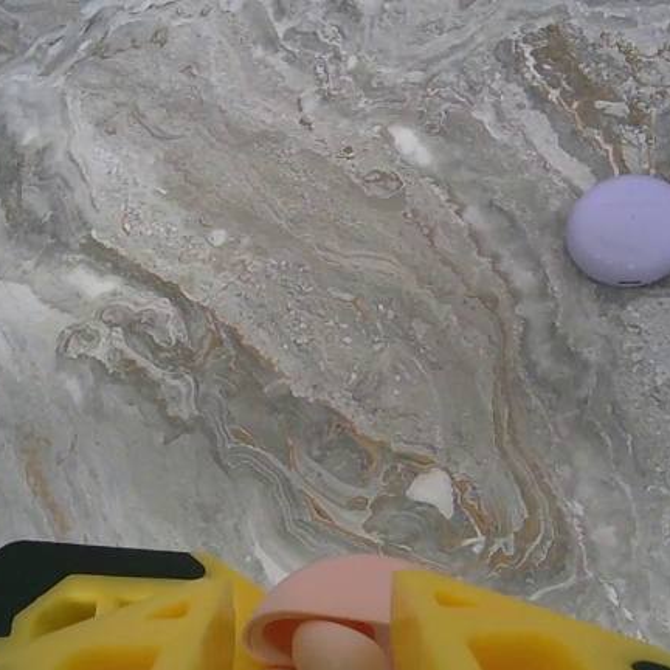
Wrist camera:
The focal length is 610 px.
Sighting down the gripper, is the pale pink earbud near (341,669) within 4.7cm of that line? yes
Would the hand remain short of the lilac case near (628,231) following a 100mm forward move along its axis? yes
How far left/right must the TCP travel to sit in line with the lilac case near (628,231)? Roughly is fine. Just about 5in right.
